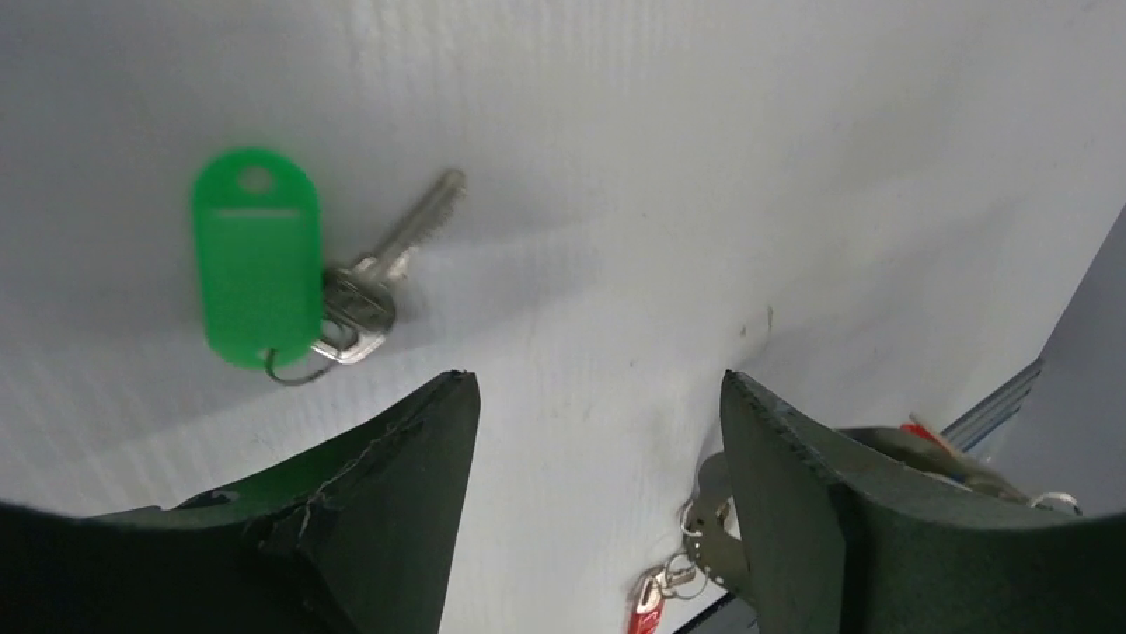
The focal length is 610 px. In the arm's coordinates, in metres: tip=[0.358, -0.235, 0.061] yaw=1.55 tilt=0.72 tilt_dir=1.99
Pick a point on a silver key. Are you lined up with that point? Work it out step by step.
Silver key: pixel (356, 285)
Spot straight below the gripper: (516, 314)
Offset right in the image ≈ -0.041 m
Offset up in the image ≈ 0.024 m
Image right, in the arm's axes = (cos(yaw), sin(yaw)) = (cos(1.55), sin(1.55)) = (0.021, 1.000)
Image up, in the arm's axes = (-sin(yaw), cos(yaw)) = (-1.000, 0.021)
Move = offset right × image right + offset up × image up = -0.041 × (0.021, 1.000) + 0.024 × (-1.000, 0.021) = (-0.025, -0.040) m
Target = tip + move = (0.358, -0.235) + (-0.025, -0.040) = (0.333, -0.275) m
Length of the move = √((-0.025)² + (-0.040)²) = 0.047 m
Lined up (within 0.02 m)? 0.047 ≥ 0.02, so no
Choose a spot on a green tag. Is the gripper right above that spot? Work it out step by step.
Green tag: pixel (258, 240)
Spot straight below the gripper: (516, 314)
Offset right in the image ≈ -0.057 m
Offset up in the image ≈ 0.042 m
Image right, in the arm's axes = (cos(yaw), sin(yaw)) = (cos(1.55), sin(1.55)) = (0.021, 1.000)
Image up, in the arm's axes = (-sin(yaw), cos(yaw)) = (-1.000, 0.021)
Move = offset right × image right + offset up × image up = -0.057 × (0.021, 1.000) + 0.042 × (-1.000, 0.021) = (-0.043, -0.056) m
Target = tip + move = (0.358, -0.235) + (-0.043, -0.056) = (0.315, -0.291) m
Length of the move = √((-0.043)² + (-0.056)²) = 0.071 m
Lined up (within 0.02 m)? 0.071 ≥ 0.02, so no
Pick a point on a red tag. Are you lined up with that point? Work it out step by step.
Red tag: pixel (645, 608)
Spot straight below the gripper: (516, 314)
Offset right in the image ≈ 0.060 m
Offset up in the image ≈ -0.216 m
Image right, in the arm's axes = (cos(yaw), sin(yaw)) = (cos(1.55), sin(1.55)) = (0.021, 1.000)
Image up, in the arm's axes = (-sin(yaw), cos(yaw)) = (-1.000, 0.021)
Move = offset right × image right + offset up × image up = 0.060 × (0.021, 1.000) + (-0.216) × (-1.000, 0.021) = (0.217, 0.055) m
Target = tip + move = (0.358, -0.235) + (0.217, 0.055) = (0.575, -0.180) m
Length of the move = √(0.217² + 0.055²) = 0.224 m
Lined up (within 0.02 m)? 0.224 ≥ 0.02, so no
